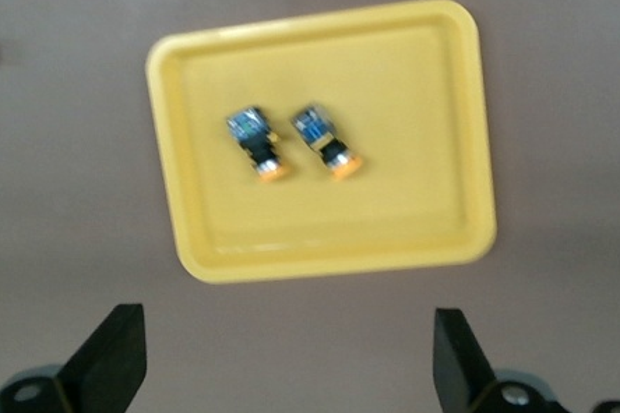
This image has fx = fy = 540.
**Question:** Would a 50 centimeters slot accommodate the tray near (x=393, y=70) widthwise? Return a boolean.
**Answer:** true

**Question:** For this image, determine the depth of the tray near (x=393, y=70). (in cm)
**Answer:** Roughly 55.4 centimeters.

